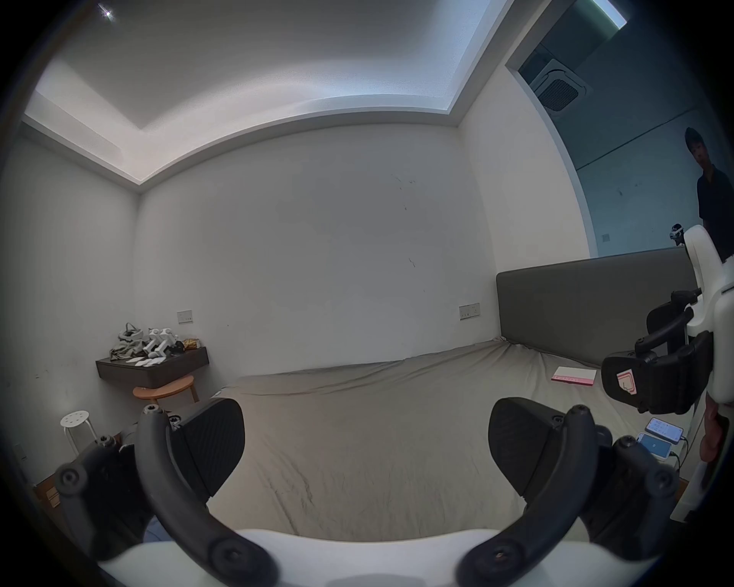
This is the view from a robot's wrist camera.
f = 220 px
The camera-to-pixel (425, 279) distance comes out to 1.4m.
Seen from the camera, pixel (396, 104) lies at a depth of 1.3m.
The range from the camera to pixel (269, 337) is 1.4m.
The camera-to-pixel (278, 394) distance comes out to 1.0m.
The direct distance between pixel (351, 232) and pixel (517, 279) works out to 1.1m.
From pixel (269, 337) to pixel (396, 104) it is 2.1m.
